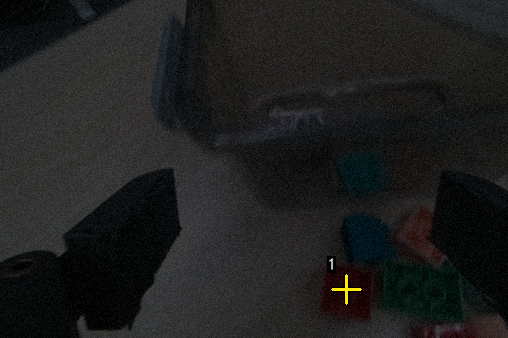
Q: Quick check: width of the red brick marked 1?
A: 1.2 inches
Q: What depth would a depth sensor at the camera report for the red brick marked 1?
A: 7.9 inches
